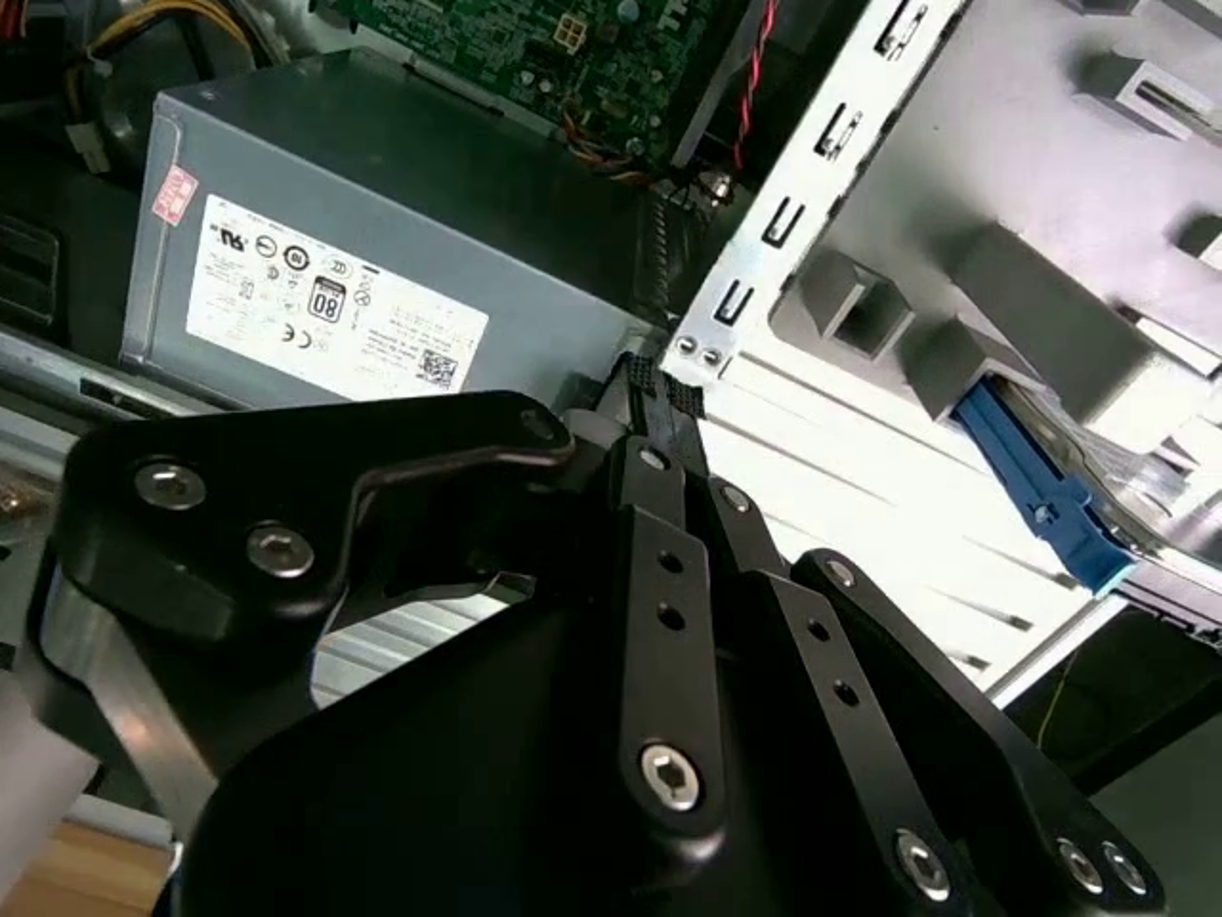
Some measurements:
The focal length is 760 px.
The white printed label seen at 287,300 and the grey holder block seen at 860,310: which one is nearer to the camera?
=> The white printed label
